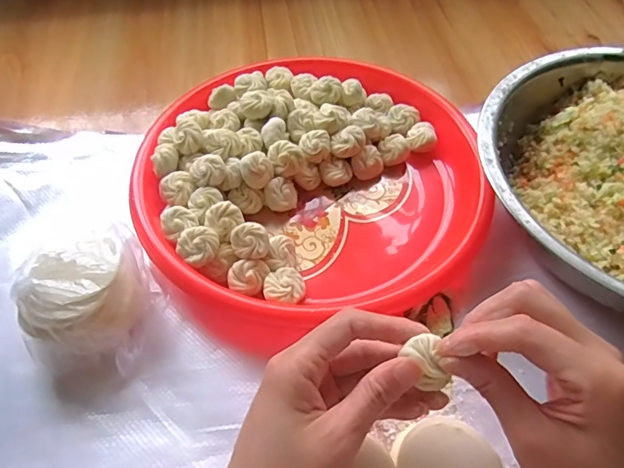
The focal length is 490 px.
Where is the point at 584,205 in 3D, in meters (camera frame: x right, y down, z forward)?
(0.210, -0.022, 0.375)

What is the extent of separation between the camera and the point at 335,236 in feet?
1.343

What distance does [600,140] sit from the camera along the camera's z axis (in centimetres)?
39.6

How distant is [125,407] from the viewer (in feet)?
1.074

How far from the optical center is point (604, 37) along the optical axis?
596mm

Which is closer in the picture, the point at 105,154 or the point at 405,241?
the point at 405,241

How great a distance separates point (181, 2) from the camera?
652mm

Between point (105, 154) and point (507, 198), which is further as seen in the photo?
point (105, 154)

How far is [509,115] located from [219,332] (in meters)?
0.314

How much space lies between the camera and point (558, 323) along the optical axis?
235 millimetres

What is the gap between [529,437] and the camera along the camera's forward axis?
0.775 ft

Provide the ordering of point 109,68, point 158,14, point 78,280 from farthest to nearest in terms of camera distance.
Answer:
point 158,14 > point 109,68 > point 78,280

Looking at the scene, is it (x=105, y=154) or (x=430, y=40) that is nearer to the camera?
(x=105, y=154)

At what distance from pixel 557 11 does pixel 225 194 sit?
0.518 m

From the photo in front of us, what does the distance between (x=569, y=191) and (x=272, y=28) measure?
408 millimetres

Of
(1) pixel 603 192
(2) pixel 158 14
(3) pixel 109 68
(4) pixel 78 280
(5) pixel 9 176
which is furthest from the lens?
(2) pixel 158 14

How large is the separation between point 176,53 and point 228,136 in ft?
0.751

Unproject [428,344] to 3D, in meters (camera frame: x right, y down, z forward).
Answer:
(0.061, 0.058, 0.255)

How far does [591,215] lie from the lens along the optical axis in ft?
1.201

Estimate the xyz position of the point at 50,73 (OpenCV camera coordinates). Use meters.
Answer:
(-0.305, -0.188, 0.567)

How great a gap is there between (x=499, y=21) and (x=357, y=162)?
349 millimetres

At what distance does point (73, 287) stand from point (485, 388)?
257 millimetres

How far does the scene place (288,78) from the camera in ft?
1.603
